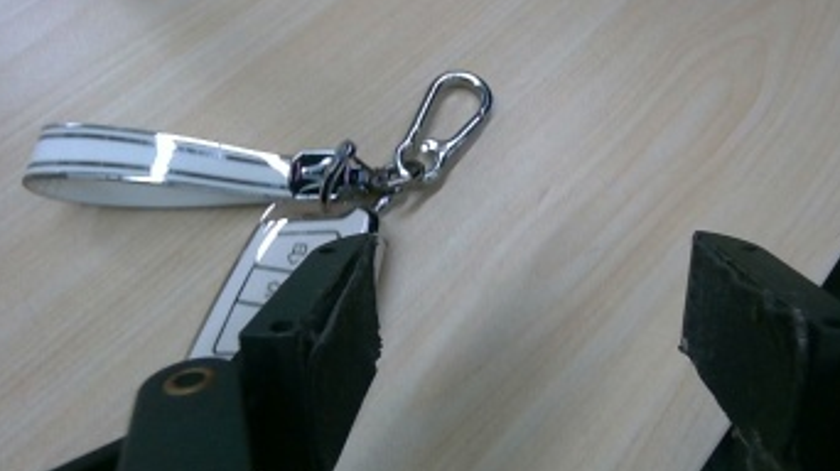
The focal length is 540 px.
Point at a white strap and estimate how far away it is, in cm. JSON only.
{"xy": [106, 165], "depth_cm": 14.4}
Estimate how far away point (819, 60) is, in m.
0.191
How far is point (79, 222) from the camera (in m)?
0.159
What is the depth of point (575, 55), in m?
0.189
